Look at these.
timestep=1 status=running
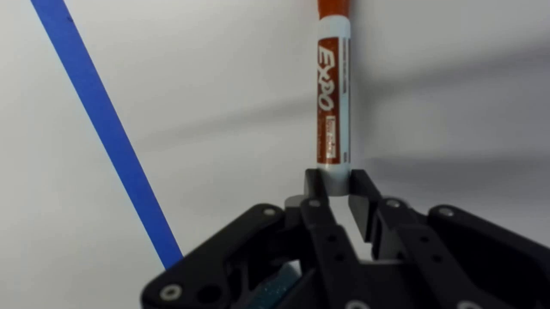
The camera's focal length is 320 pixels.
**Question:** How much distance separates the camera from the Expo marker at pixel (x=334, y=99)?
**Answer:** Approximately 0.165 meters.

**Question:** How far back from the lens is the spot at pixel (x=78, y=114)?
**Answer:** Somewhere near 0.231 meters.

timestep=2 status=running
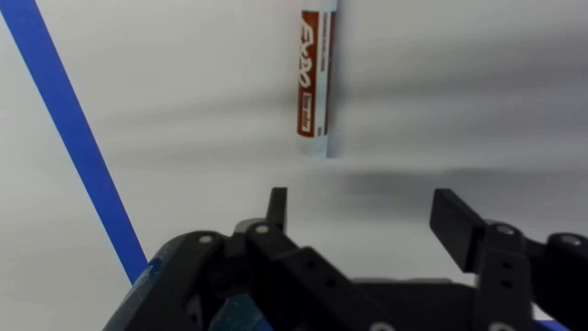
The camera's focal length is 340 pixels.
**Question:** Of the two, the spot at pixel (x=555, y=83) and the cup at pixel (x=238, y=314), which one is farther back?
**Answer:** The cup at pixel (x=238, y=314) is the more distant one.

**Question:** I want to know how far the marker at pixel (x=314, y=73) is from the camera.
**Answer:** I'd say 0.172 meters.

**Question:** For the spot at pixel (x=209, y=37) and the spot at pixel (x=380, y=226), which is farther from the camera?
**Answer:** The spot at pixel (x=380, y=226) is the farther one.

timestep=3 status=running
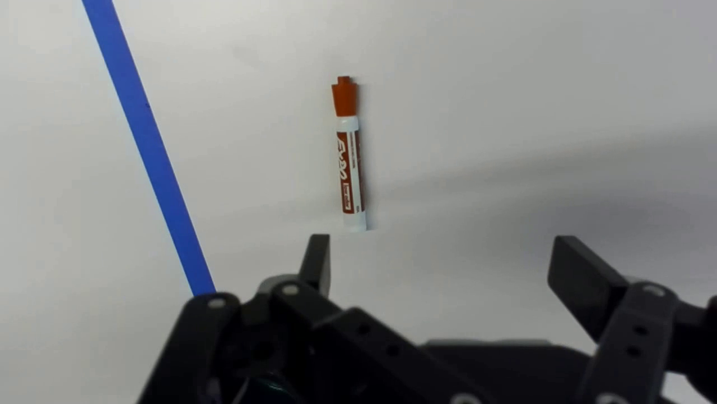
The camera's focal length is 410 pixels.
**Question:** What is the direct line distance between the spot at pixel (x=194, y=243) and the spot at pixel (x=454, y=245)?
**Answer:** Close to 0.227 meters.

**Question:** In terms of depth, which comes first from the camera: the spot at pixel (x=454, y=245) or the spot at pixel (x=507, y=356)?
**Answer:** The spot at pixel (x=507, y=356) is nearer.

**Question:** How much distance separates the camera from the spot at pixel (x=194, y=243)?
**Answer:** 0.367 meters, roughly.

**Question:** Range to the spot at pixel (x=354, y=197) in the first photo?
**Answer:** Depth: 0.159 meters.

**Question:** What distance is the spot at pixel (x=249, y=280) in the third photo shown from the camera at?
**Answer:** Looks like 0.374 meters.

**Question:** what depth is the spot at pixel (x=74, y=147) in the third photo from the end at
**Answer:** The camera is 0.245 meters from the spot at pixel (x=74, y=147) in the third photo from the end.

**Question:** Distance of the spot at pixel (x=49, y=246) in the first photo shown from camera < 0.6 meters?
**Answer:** Yes

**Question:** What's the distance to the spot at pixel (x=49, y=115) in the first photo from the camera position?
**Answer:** Around 0.236 meters.

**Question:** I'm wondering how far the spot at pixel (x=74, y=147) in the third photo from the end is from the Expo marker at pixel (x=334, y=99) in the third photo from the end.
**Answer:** About 0.205 meters apart.

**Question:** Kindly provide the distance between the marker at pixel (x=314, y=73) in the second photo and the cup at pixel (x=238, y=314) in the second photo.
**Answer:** Just about 0.154 meters.

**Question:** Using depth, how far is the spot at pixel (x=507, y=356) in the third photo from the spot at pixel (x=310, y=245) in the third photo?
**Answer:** approx 0.076 meters

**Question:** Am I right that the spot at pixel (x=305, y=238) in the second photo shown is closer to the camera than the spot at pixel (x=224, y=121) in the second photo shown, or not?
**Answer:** No

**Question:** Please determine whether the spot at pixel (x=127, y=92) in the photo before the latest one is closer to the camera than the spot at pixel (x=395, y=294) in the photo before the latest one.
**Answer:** No

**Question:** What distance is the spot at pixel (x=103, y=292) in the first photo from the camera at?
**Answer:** 0.317 meters or so.

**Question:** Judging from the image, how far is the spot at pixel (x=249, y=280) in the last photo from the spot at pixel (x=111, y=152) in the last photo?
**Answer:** About 0.159 meters, straight-line.

